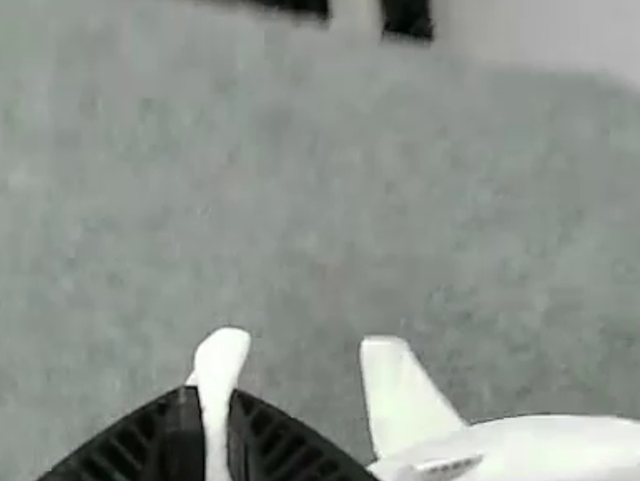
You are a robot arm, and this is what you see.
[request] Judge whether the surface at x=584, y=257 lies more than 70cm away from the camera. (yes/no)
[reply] No.
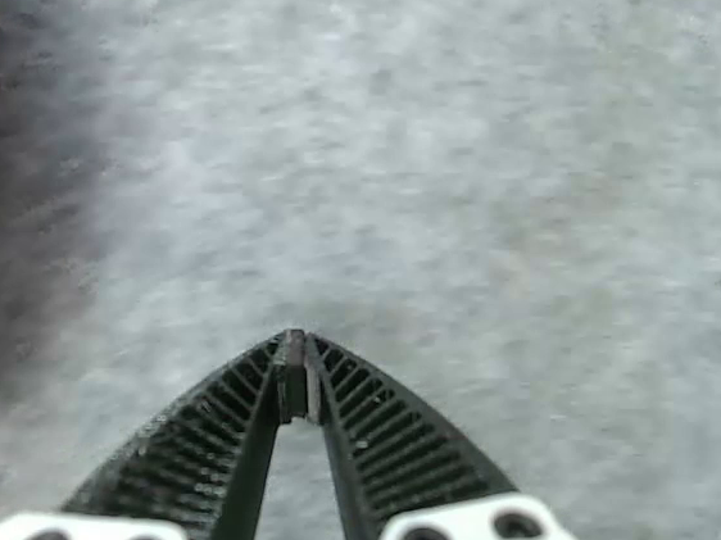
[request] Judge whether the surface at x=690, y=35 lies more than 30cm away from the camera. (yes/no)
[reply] No.
